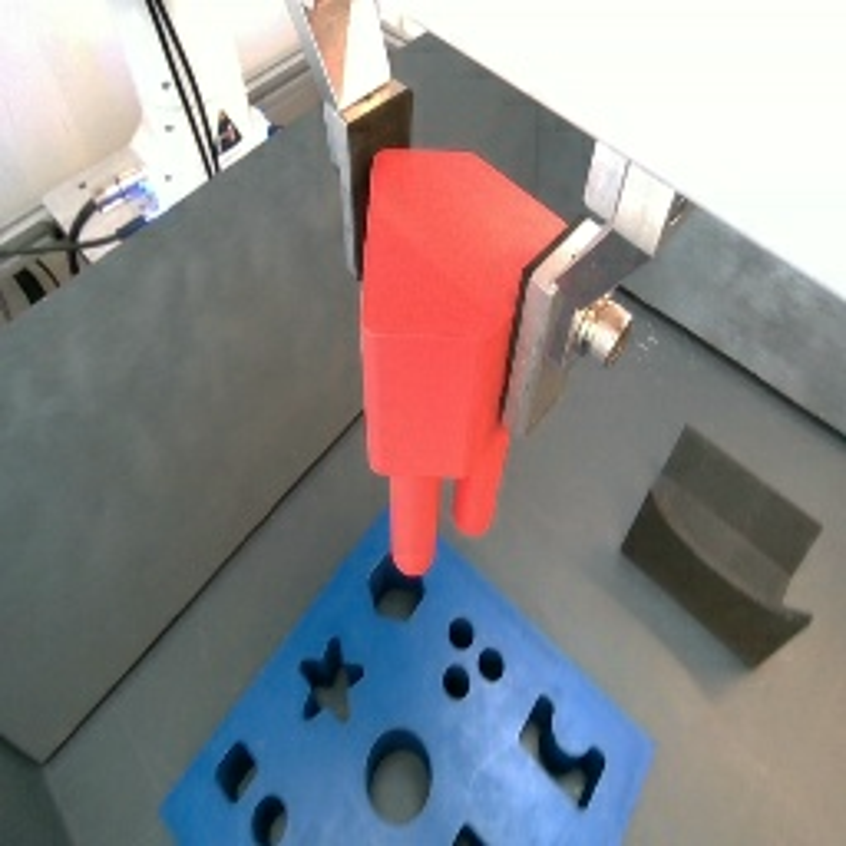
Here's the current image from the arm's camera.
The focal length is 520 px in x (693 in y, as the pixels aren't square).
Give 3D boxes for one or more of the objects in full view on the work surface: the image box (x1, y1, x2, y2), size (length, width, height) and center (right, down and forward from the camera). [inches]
- black plastic block: [621, 426, 823, 668], [4.7, 4.4, 2.6], [9.9, 2.7, 16.9] in

